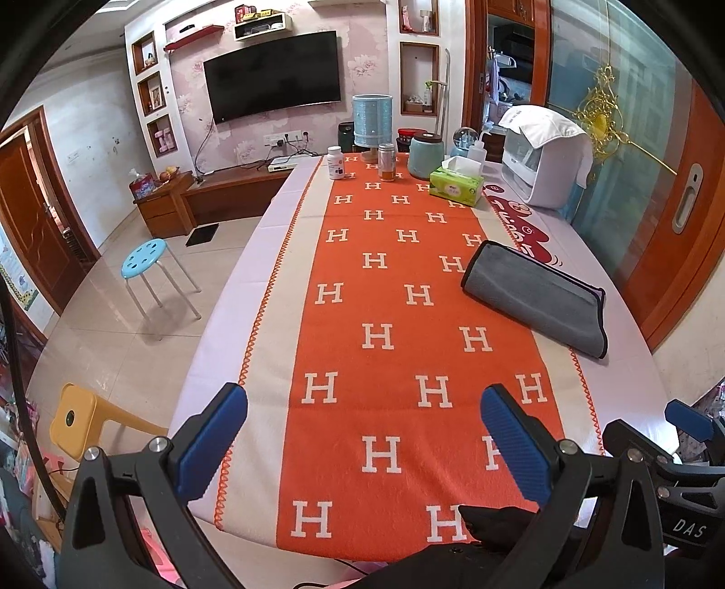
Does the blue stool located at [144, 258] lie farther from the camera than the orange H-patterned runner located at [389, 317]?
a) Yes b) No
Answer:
a) Yes
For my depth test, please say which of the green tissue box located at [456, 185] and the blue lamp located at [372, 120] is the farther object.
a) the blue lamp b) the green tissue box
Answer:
a) the blue lamp
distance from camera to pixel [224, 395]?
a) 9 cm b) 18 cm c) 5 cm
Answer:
a) 9 cm
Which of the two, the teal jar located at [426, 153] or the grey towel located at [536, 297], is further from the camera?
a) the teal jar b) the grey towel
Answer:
a) the teal jar
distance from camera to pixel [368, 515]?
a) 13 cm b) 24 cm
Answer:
b) 24 cm
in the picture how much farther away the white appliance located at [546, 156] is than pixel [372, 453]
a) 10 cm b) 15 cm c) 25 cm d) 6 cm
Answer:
c) 25 cm
